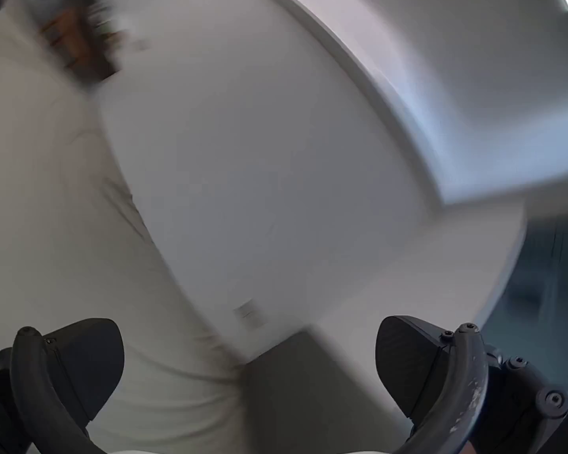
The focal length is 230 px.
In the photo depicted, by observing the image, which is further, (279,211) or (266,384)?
(279,211)

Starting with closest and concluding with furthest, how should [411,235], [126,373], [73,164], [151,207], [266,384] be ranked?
[126,373], [73,164], [266,384], [151,207], [411,235]

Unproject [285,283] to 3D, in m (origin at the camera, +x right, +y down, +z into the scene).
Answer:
(0.012, 0.336, 1.320)

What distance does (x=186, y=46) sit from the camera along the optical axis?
3.882 feet

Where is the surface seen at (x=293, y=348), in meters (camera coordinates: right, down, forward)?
(0.066, 0.640, 1.088)

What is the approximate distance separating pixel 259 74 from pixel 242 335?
5.635 feet

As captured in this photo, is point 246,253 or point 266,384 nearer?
point 266,384

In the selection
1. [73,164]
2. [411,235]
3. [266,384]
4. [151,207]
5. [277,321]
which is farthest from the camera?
[411,235]

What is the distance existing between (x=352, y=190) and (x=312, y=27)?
146.4 centimetres

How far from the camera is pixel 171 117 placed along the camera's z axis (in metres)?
1.170

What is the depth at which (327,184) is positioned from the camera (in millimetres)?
1389

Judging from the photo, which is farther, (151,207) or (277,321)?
(277,321)

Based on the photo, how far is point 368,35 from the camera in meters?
1.380

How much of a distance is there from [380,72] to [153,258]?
6.795ft

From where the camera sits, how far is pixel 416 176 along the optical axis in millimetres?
1576

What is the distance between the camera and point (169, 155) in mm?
1170

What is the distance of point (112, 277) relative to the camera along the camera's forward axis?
57.2 cm

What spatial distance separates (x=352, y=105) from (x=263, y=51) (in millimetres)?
779

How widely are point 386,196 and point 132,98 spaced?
1.891 metres

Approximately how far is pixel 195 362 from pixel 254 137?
1223 mm

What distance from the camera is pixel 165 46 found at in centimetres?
114.4

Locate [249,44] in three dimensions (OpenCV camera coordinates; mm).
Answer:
(-215, -1364, 1293)

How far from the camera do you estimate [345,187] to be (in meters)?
1.418
